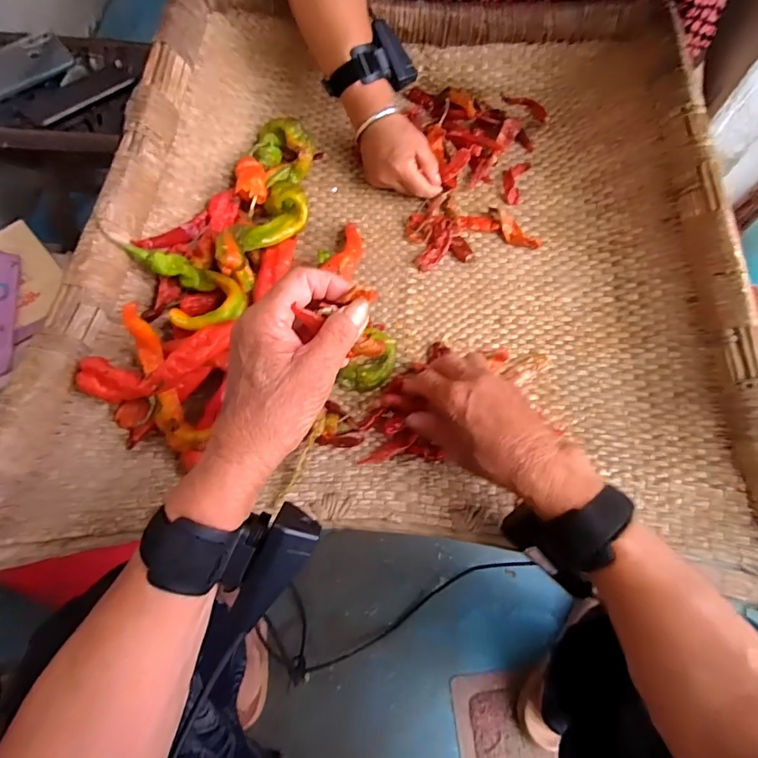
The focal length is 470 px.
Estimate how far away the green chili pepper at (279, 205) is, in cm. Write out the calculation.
Edges: (298, 184), (245, 252)
Physical size ≈ 8.8 cm
Apparent size = √((298 − 245)² + (252 − 184)²) = 86 px
Distance from the camera = focal length × physical size ÷ apparent size = 470 × 8.8 ÷ 86 = 48.1 cm
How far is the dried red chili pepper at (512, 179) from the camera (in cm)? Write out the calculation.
Edges: (520, 162), (507, 205)
Physical size ≈ 5.5 cm
Apparent size = √((520 − 507)² + (205 − 162)²) = 45 px
Distance from the camera = focal length × physical size ÷ apparent size = 470 × 5.5 ÷ 45 = 57.4 cm
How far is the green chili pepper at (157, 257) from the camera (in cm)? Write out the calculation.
Edges: (100, 231), (215, 283)
Physical size ≈ 11.7 cm
Apparent size = √((215 − 100)² + (283 − 231)²) = 126 px
Distance from the camera = focal length × physical size ÷ apparent size = 470 × 11.7 ÷ 126 = 43.6 cm
